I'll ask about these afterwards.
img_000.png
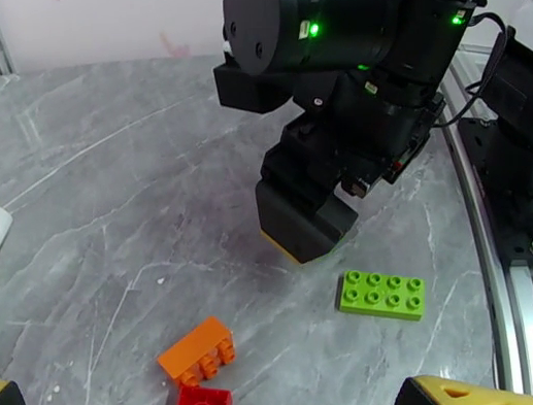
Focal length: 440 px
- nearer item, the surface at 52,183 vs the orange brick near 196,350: the orange brick near 196,350
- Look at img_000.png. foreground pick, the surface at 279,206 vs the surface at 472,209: the surface at 279,206
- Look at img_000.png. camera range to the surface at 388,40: 0.169 metres
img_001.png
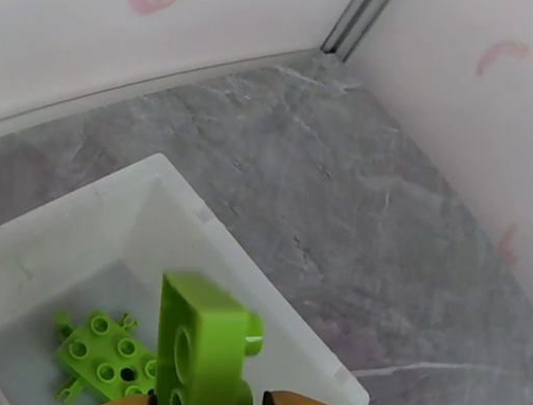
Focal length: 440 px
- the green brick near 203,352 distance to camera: 0.067 metres
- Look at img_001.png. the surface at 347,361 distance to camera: 0.267 metres
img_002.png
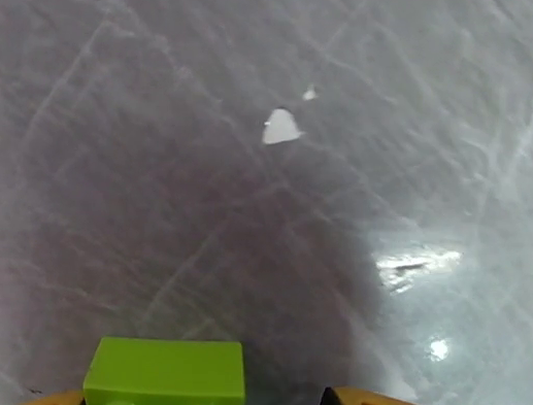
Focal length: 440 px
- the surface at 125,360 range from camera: 0.081 metres
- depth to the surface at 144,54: 0.075 metres
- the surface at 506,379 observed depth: 0.109 metres
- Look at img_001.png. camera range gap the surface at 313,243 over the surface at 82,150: 0.052 metres
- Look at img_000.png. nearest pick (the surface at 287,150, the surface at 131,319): the surface at 287,150
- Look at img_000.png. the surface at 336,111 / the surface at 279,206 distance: 0.064 metres
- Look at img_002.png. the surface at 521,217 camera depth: 0.094 metres
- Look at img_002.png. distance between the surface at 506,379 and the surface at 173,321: 0.103 metres
